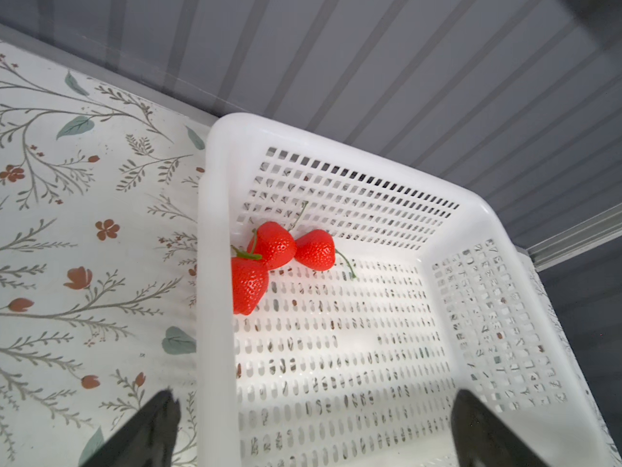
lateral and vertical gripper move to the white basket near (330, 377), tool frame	right 16 mm, down 154 mm
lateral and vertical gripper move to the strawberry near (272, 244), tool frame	left 33 mm, down 50 mm
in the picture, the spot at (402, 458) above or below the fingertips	below
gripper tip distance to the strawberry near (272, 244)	185 mm
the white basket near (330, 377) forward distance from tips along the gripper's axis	134 mm
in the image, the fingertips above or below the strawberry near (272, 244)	below
